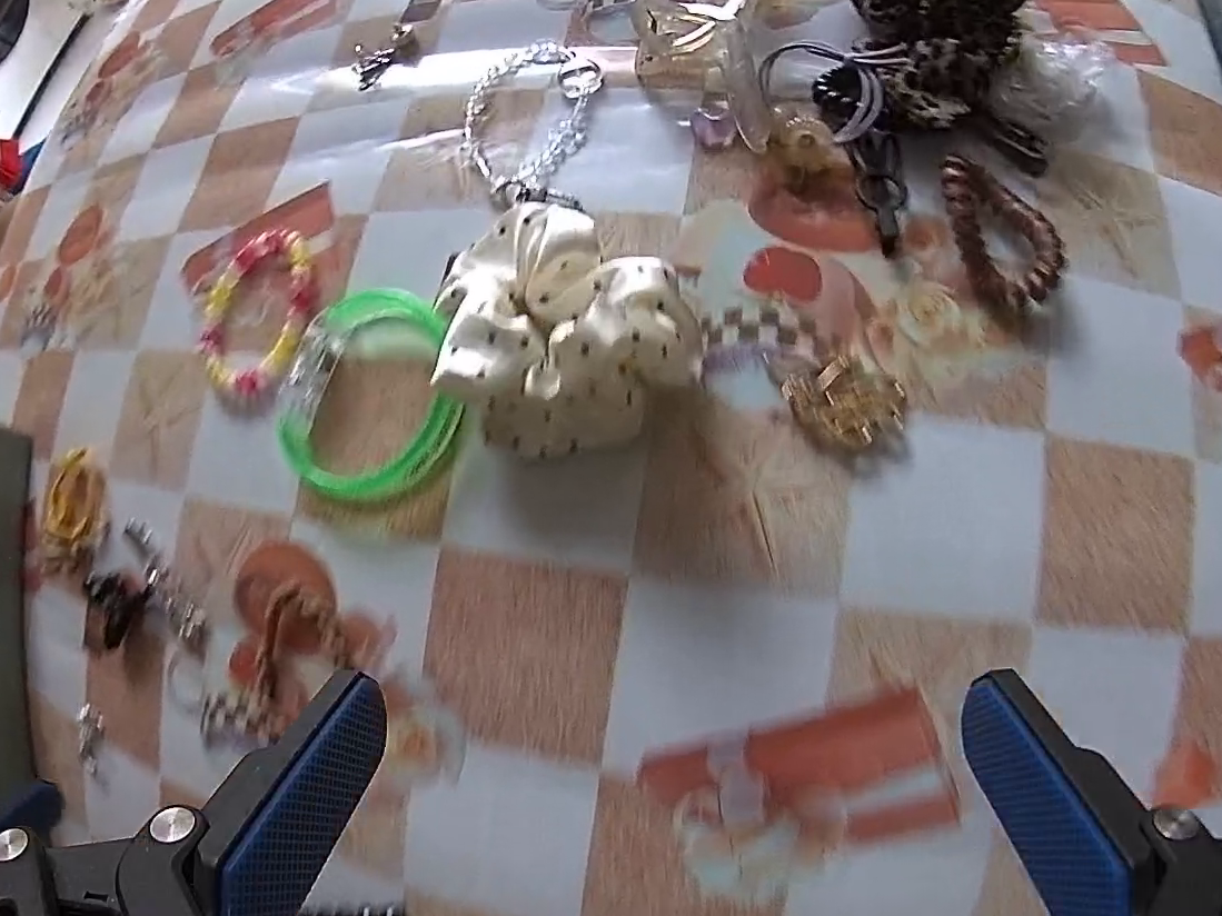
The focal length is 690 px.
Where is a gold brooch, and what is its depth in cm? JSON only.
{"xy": [841, 404], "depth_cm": 21.4}
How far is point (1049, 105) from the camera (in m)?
0.214
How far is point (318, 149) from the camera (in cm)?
26.1
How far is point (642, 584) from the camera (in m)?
0.214
